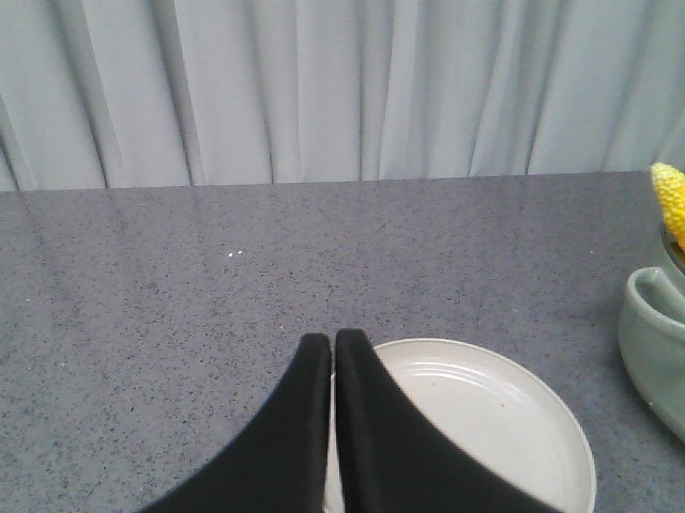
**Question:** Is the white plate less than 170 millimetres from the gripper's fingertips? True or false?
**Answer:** False

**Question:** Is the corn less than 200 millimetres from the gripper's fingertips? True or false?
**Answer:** False

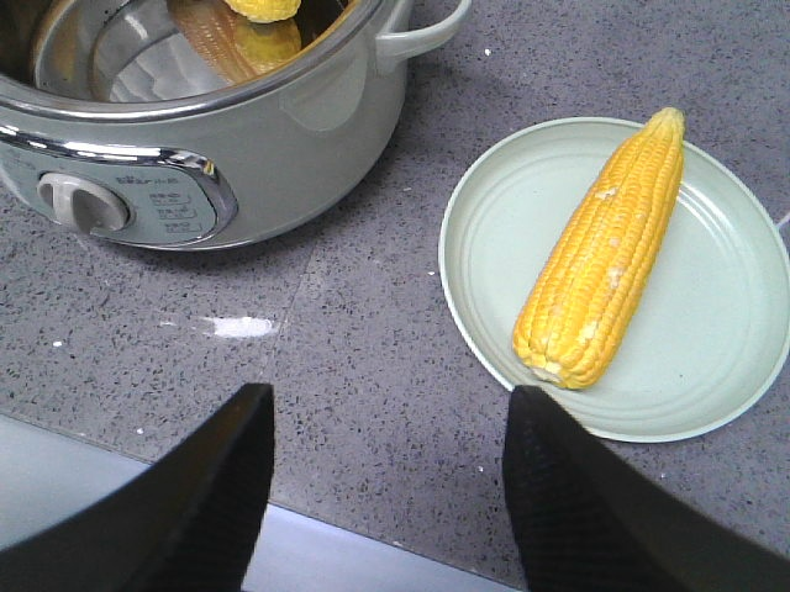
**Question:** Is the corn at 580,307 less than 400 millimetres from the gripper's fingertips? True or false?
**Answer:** True

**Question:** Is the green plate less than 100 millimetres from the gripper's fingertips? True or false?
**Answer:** False

